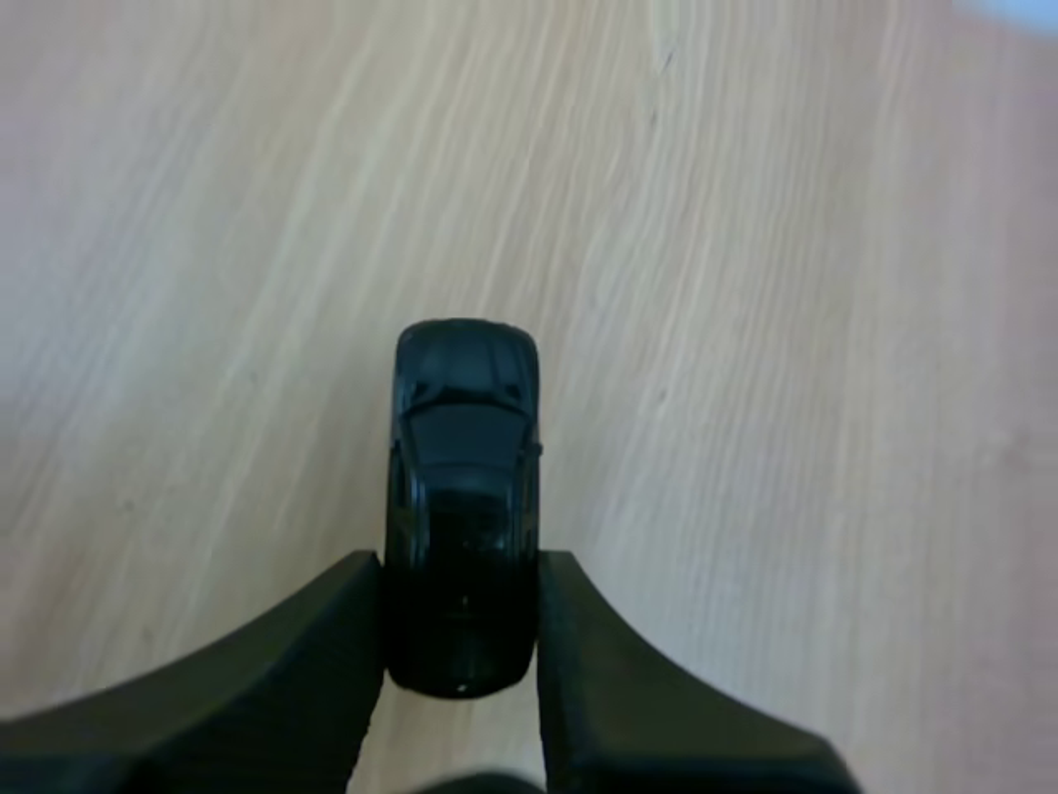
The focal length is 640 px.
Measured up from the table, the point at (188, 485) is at 0.0 cm.
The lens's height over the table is 15.8 cm.
